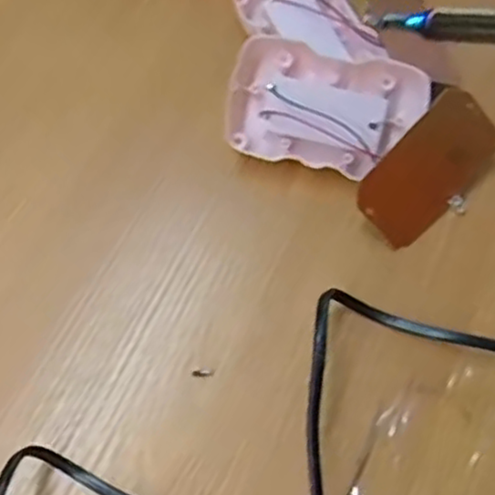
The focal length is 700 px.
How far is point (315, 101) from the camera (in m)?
0.317
